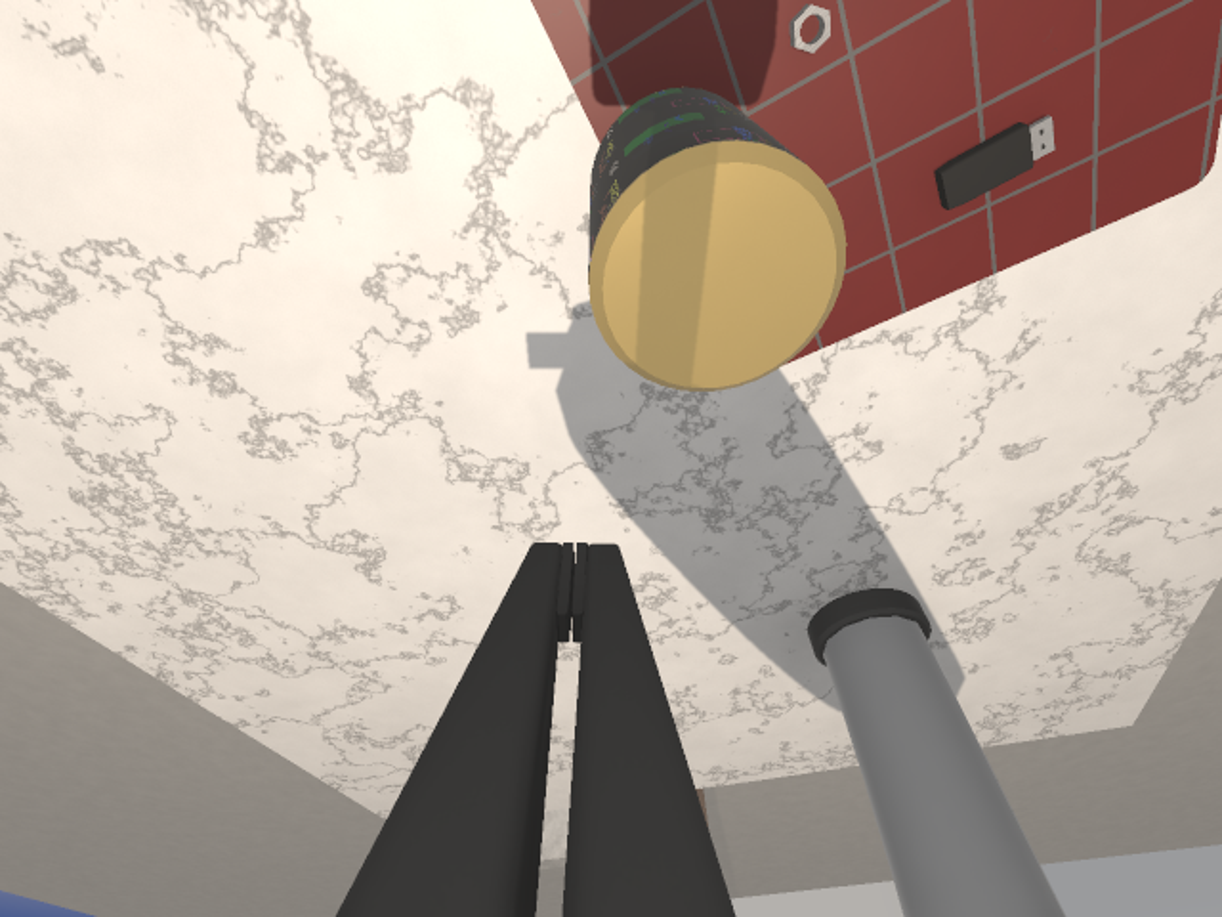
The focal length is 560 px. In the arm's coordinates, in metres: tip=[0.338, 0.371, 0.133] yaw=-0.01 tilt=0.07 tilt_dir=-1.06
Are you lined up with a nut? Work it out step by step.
Nut: pixel (821, 31)
Spot straight below the gripper: (585, 260)
Error right in the image ~ 0.088 m
Error up in the image ~ 0.088 m
Image right, in the arm's axes = (cos(yaw), sin(yaw)) = (cos(-0.01), sin(-0.01)) = (1.000, -0.010)
Image up, in the arm's axes = (-sin(yaw), cos(yaw)) = (0.010, 1.000)
Move = error right * image right + error up * image up = 0.088 * (1.000, -0.010) + 0.088 * (0.010, 1.000) = (0.089, 0.087) m
Target = tip + move = (0.338, 0.371) + (0.089, 0.087) = (0.427, 0.458) m
Distance to move = sqrt(0.089**2 + 0.087**2) = 0.124 m
Lined up (within 0.02 m)? 0.124 >= 0.02, so no
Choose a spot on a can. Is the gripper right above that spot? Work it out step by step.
Can: pixel (707, 243)
Spot straight below the gripper: (585, 260)
Error right in the image ~ 0.035 m
Error up in the image ~ 0.045 m
Image right, in the arm's axes = (cos(yaw), sin(yaw)) = (cos(-0.01), sin(-0.01)) = (1.000, -0.010)
Image up, in the arm's axes = (-sin(yaw), cos(yaw)) = (0.010, 1.000)
Move = error right * image right + error up * image up = 0.035 * (1.000, -0.010) + 0.045 * (0.010, 1.000) = (0.035, 0.045) m
Target = tip + move = (0.338, 0.371) + (0.035, 0.045) = (0.373, 0.416) m
Distance to move = sqrt(0.035**2 + 0.045**2) = 0.057 m
Lined up (within 0.02 m)? 0.057 >= 0.02, so no
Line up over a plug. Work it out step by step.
Plug: pixel (993, 161)
Spot straight below the gripper: (585, 260)
Error right in the image ~ 0.171 m
Error up in the image ~ 0.046 m
Image right, in the arm's axes = (cos(yaw), sin(yaw)) = (cos(-0.01), sin(-0.01)) = (1.000, -0.010)
Image up, in the arm's axes = (-sin(yaw), cos(yaw)) = (0.010, 1.000)
Move = error right * image right + error up * image up = 0.171 * (1.000, -0.010) + 0.046 * (0.010, 1.000) = (0.171, 0.044) m
Target = tip + move = (0.338, 0.371) + (0.171, 0.044) = (0.509, 0.415) m
Distance to move = sqrt(0.171**2 + 0.044**2) = 0.177 m
Lined up before the move (within 0.02 m)? 0.177 >= 0.02, so no
